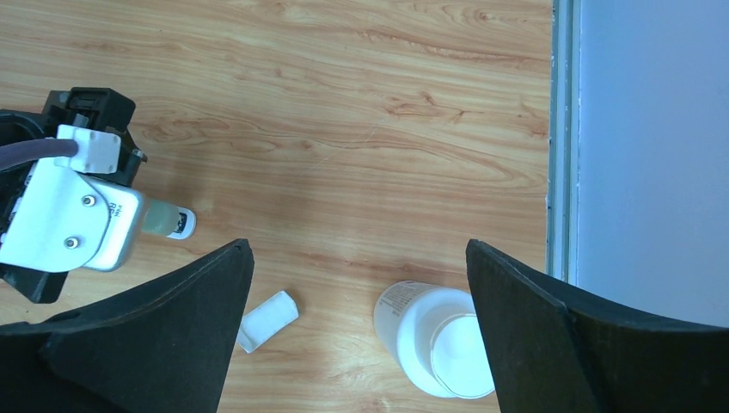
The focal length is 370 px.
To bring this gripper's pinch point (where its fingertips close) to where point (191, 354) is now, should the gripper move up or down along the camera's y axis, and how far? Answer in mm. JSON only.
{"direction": "down", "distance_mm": 21}

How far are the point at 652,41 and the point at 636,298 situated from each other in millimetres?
245

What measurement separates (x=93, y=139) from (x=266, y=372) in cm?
25.6

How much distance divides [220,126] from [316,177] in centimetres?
11.0

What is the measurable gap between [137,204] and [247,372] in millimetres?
225

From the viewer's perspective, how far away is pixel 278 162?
1.220ft

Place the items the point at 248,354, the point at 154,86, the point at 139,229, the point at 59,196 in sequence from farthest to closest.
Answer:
the point at 154,86, the point at 248,354, the point at 139,229, the point at 59,196

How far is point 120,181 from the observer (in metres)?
0.182

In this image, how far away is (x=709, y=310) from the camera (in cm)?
27.7

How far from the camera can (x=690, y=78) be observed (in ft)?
1.012

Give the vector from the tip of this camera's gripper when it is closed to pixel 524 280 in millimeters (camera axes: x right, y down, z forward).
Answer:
(49, 2, -52)

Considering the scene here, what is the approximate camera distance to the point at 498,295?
11.5 centimetres

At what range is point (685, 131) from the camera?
0.308m

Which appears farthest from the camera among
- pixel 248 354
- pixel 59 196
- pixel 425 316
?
pixel 248 354

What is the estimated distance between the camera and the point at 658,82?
0.339 metres

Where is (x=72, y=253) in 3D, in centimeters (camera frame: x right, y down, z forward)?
(-13.0, 2.2, 16.5)

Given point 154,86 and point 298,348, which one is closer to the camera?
point 298,348

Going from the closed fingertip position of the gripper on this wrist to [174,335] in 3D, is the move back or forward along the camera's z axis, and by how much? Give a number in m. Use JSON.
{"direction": "back", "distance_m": 0.061}

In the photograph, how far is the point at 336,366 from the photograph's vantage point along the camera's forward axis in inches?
13.68

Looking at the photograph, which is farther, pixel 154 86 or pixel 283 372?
pixel 154 86

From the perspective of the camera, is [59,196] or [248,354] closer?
[59,196]

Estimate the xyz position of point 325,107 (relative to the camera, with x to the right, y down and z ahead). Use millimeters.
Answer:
(-37, -102, 386)

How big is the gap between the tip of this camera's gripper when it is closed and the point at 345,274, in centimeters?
21.9

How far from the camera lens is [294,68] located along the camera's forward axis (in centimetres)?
38.9

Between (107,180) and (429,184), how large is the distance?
285 mm

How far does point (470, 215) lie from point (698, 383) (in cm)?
34.2

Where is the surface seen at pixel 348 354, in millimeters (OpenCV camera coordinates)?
(-12, 143, 350)
